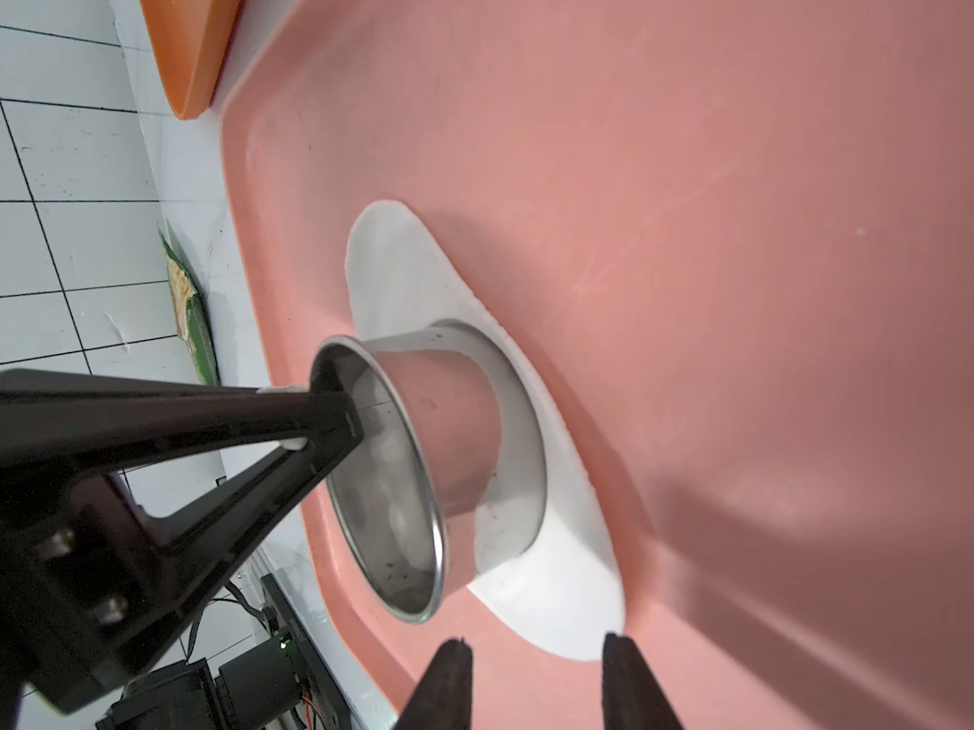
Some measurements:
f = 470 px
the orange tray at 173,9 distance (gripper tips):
388 mm
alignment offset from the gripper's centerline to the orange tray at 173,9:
left: 220 mm; up: 155 mm
